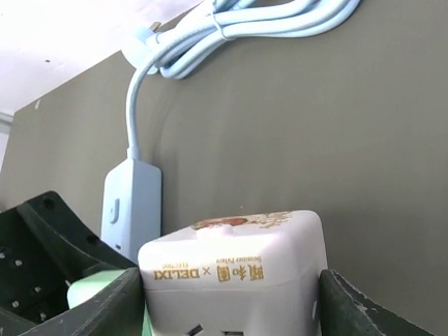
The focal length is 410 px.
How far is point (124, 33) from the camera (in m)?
0.389
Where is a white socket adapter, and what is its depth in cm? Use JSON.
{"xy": [232, 282], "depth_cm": 12.4}
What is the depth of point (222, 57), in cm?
28.5
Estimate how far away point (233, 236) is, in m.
0.128
